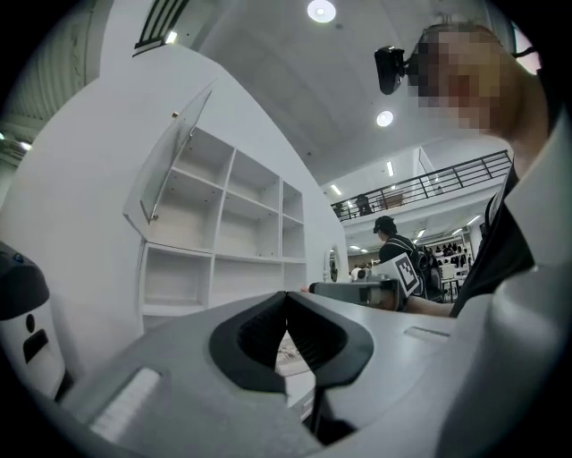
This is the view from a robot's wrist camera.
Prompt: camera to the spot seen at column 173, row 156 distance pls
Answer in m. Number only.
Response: 0.399

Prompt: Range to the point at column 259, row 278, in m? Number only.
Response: 0.972

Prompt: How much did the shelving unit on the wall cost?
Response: I can't tell the shelving unit's price from a photo.

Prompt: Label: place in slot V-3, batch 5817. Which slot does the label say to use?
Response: The label says to use slot V-3.

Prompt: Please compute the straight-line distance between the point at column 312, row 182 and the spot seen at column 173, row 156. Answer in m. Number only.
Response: 1.985

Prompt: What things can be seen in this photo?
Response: Gripper, wall shelves, two people, a railing, ceiling lights.

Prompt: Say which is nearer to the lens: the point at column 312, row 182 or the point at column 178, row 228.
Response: point at column 178, row 228

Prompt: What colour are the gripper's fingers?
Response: The gripper's fingers are black.

